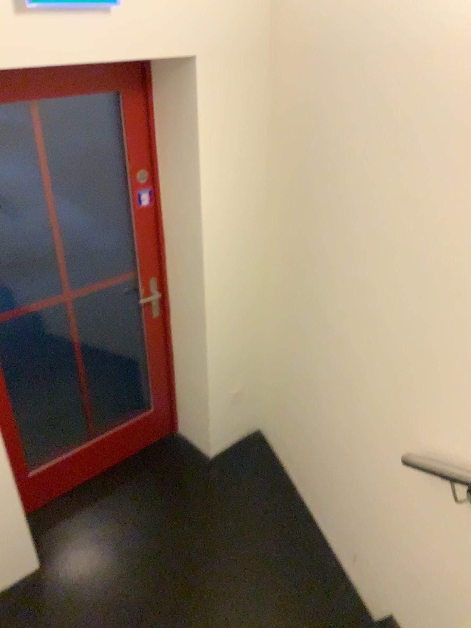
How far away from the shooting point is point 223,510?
2746 millimetres

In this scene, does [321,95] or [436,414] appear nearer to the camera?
[436,414]

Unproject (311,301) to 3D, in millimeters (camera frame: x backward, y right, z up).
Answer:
(-2275, 332, 23)

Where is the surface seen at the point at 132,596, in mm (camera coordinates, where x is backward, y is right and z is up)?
(-2314, -447, -1267)

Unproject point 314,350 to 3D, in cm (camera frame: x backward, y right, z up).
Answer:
(-233, 35, -19)

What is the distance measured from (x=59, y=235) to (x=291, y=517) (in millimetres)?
2313

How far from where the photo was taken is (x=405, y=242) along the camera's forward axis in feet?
5.22

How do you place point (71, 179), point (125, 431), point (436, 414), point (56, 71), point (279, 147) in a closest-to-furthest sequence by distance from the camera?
point (436, 414)
point (56, 71)
point (279, 147)
point (125, 431)
point (71, 179)

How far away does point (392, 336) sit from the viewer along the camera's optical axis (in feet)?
5.68

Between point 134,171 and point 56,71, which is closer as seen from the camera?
point 56,71

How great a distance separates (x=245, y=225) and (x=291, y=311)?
47cm

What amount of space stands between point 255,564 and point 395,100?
206cm

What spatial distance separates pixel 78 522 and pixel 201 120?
204 cm

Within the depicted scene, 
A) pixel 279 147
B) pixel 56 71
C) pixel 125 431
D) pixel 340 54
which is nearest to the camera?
pixel 340 54

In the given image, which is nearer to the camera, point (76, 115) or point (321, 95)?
point (321, 95)

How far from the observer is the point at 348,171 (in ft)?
6.00

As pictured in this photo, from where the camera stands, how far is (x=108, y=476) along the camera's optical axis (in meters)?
2.95

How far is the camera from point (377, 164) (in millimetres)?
1656

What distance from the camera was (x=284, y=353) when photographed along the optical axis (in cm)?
275

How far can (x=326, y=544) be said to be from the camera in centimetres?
254

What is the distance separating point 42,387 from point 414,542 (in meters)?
2.47

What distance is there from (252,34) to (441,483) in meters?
1.83

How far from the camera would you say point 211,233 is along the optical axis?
7.98 ft
